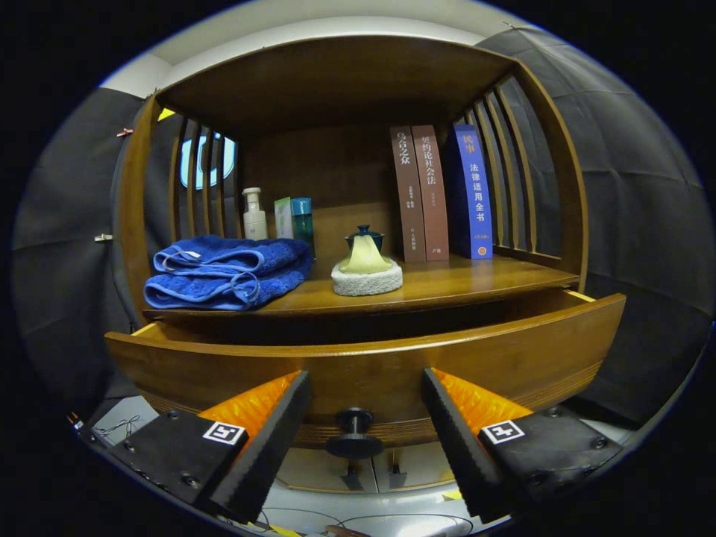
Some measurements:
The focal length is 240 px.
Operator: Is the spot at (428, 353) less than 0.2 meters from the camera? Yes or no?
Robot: yes
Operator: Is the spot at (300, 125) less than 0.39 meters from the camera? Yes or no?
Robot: no
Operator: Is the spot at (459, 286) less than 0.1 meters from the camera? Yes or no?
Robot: no
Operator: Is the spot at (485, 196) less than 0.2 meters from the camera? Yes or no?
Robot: no
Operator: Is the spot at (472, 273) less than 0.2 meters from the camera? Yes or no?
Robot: no
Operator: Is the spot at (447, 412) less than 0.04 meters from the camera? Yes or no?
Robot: no
